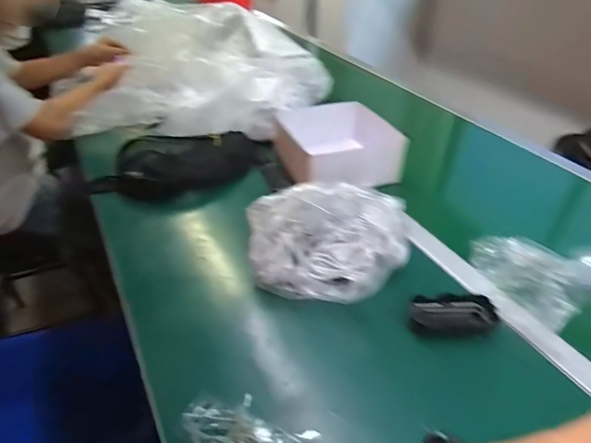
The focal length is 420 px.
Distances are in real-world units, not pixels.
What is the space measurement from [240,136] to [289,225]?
37.4 cm

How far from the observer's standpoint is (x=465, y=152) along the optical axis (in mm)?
2259

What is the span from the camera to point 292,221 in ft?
2.04

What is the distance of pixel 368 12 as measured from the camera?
189.0cm

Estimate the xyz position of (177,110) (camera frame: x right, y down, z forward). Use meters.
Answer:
(-0.263, -0.247, 0.943)

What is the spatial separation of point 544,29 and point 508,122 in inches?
20.09

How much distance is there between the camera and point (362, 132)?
945mm

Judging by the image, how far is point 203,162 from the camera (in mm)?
846

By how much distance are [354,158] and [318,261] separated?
1.246ft

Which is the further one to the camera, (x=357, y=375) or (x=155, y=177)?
(x=155, y=177)

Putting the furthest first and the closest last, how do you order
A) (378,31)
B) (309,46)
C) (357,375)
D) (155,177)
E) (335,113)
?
(378,31)
(309,46)
(335,113)
(155,177)
(357,375)

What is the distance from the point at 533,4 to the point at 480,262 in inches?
79.93

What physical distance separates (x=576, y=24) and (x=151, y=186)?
7.365 ft

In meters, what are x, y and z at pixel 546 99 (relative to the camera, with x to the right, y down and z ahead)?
(1.390, -0.680, 2.335)

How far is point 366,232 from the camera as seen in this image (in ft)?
2.06

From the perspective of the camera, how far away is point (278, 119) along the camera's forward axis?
0.86m

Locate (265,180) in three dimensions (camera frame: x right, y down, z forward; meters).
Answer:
(-0.060, -0.084, 0.857)

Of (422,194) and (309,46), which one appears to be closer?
(309,46)

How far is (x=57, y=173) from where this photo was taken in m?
1.17

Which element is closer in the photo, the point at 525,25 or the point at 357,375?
the point at 357,375

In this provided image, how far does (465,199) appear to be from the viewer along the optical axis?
221.4 cm

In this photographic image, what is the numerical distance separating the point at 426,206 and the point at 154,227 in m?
1.95

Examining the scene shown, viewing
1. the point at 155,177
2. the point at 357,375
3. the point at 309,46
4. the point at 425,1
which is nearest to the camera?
the point at 357,375
